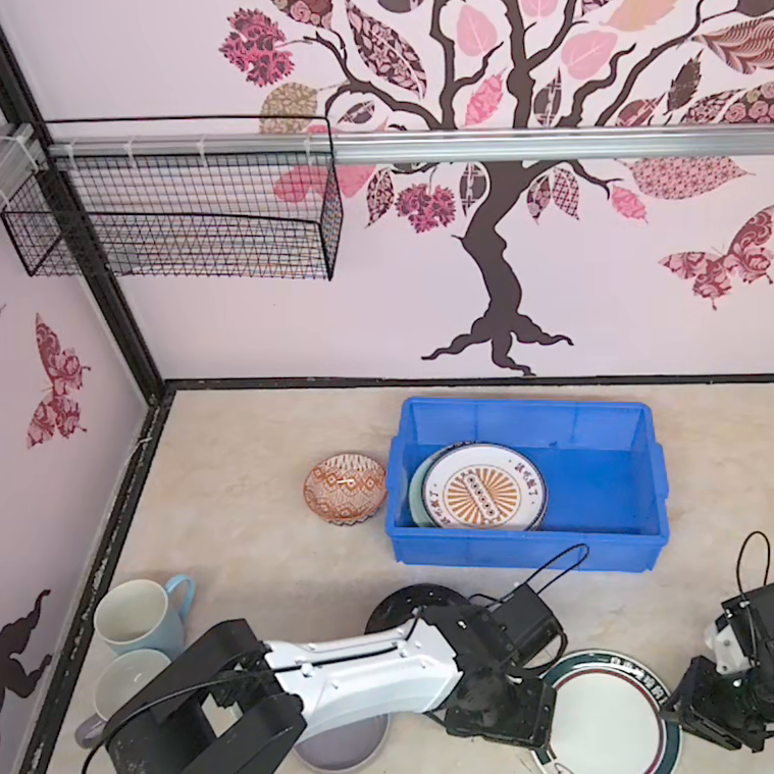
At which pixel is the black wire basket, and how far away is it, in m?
(85, 215), 0.994 m
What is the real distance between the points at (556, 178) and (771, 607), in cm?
62.6
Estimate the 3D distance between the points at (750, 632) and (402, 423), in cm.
54.1
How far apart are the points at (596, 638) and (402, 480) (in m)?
0.347
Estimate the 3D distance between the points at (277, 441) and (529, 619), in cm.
61.5
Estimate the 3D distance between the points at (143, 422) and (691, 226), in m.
0.928
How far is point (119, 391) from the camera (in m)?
1.184
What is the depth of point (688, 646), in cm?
94.3
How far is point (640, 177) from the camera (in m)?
1.013
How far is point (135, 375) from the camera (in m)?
1.208
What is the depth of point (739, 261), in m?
1.131
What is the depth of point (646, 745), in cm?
85.5
